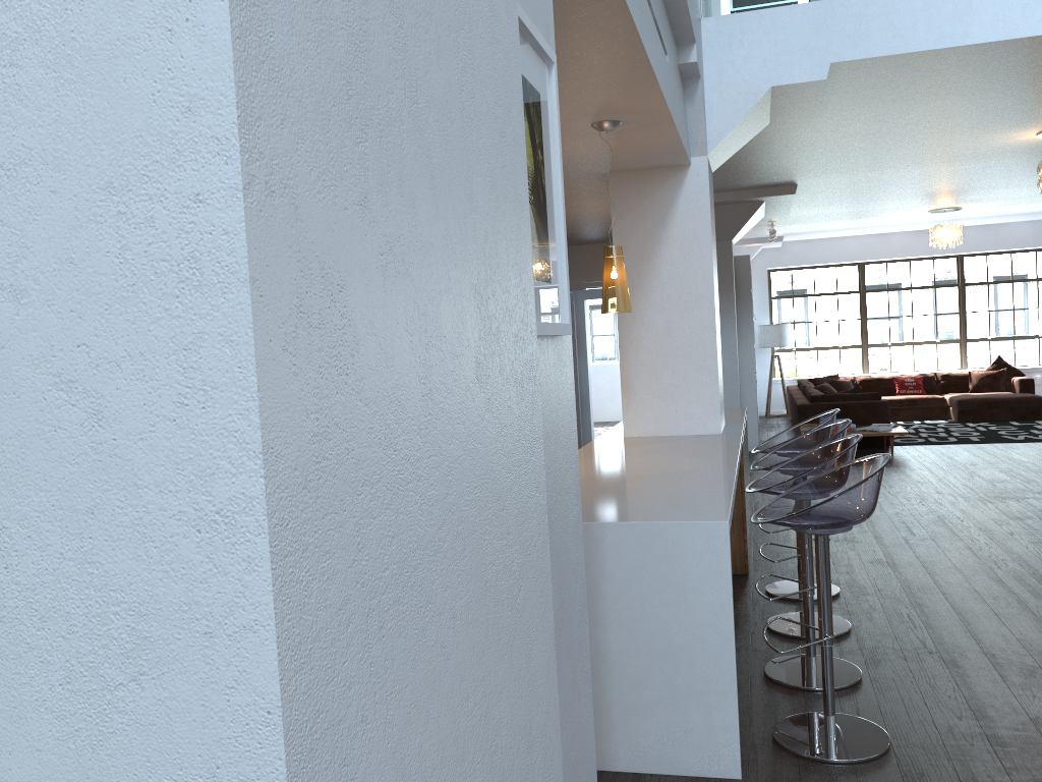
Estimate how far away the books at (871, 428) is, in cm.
1029.3
